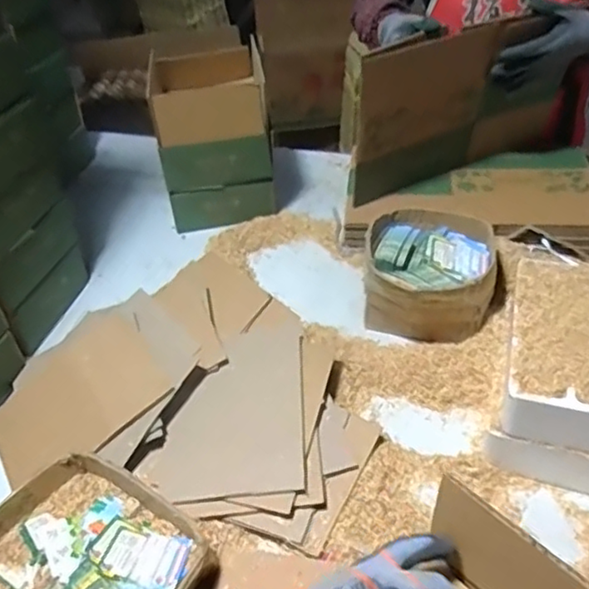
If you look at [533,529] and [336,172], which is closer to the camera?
[533,529]

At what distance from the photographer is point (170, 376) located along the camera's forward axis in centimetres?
86.3

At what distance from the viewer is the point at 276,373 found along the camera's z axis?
0.83m

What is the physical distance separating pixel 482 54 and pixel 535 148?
0.923 feet

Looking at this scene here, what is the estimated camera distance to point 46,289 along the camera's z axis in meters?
0.97

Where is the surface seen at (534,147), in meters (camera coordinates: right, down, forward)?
(0.453, -0.277, 1.168)

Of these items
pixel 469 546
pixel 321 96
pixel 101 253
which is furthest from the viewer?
pixel 321 96

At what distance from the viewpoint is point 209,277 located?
992 mm

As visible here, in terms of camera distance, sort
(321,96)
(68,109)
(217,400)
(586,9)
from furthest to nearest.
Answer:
(321,96), (68,109), (586,9), (217,400)

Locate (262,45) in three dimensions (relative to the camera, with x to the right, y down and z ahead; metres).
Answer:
(-0.115, -0.893, 2.191)

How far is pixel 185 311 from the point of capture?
3.051ft

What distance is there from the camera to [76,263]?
1.04 m

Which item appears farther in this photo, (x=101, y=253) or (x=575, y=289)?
(x=101, y=253)

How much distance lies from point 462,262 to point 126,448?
52.3 centimetres

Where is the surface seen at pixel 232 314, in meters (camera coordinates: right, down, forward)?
(-0.092, 0.029, 0.926)

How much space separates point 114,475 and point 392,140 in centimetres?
64.5

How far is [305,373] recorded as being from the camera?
82.4 cm

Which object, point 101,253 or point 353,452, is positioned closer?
point 353,452

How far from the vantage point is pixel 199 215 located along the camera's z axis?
115.4 cm

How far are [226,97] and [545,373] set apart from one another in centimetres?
66.4

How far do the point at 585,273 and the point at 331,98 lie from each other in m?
1.67

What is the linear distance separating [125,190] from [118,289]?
0.30m

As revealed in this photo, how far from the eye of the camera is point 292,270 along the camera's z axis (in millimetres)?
1076
